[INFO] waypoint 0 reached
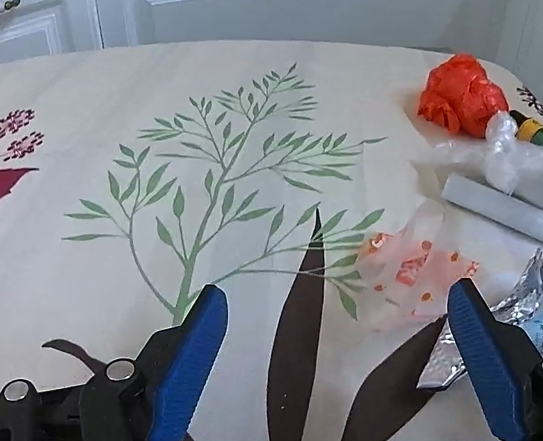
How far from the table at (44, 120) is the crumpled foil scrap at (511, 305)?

approx. 37.1 cm

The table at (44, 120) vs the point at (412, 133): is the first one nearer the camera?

no

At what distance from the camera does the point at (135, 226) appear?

approx. 20.3 cm

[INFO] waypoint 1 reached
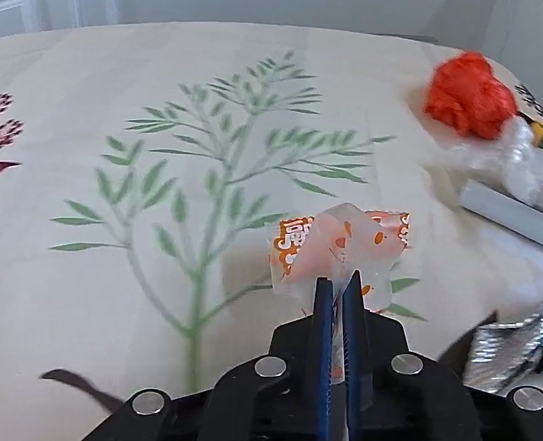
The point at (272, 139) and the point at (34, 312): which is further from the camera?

the point at (272, 139)

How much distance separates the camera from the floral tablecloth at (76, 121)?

approx. 24.9 cm

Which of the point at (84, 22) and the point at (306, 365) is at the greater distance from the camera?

the point at (84, 22)

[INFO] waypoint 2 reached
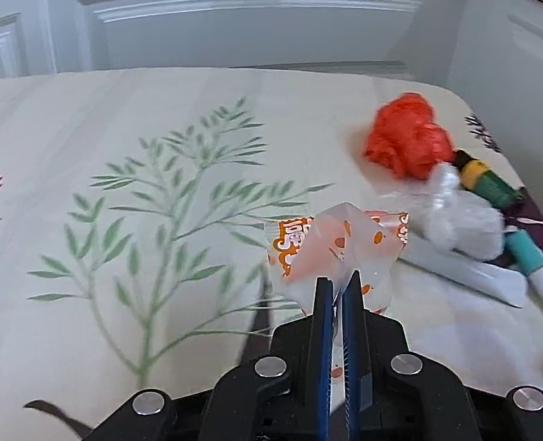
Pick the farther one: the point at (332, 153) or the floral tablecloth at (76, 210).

the point at (332, 153)

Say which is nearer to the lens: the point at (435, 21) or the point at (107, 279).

the point at (107, 279)

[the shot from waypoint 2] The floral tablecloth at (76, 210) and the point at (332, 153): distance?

approx. 19.6 cm

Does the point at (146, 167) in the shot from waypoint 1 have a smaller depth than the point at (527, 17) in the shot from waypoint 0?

yes

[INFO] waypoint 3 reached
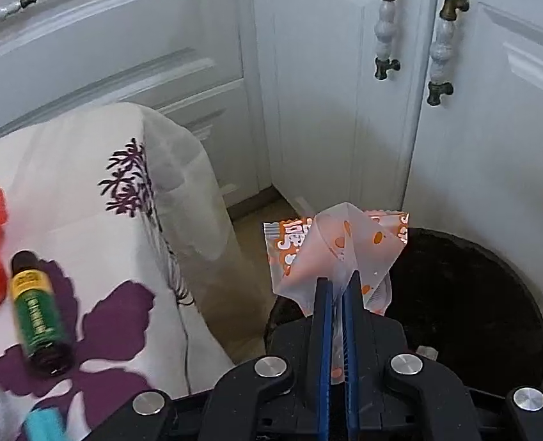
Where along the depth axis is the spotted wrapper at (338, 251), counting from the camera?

approx. 13.0 cm

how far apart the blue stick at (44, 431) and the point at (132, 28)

approx. 59.0 cm

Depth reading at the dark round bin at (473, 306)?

approx. 40.2 cm

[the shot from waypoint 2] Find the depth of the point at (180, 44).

approx. 60.4 cm

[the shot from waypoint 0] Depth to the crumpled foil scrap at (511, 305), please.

approx. 13.5 cm

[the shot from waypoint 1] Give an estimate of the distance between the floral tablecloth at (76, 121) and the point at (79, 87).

approx. 5.6 cm

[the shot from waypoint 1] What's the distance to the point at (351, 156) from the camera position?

approx. 22.7 cm

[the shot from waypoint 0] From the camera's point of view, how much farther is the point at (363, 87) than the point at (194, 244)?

approx. 12.1 cm

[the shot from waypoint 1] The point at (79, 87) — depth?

approx. 28.4 cm

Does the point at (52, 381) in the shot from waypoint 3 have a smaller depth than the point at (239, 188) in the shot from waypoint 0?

yes

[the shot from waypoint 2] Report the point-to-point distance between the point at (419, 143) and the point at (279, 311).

approx. 15.0 cm

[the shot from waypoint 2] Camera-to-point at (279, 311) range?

approx. 19.9 cm

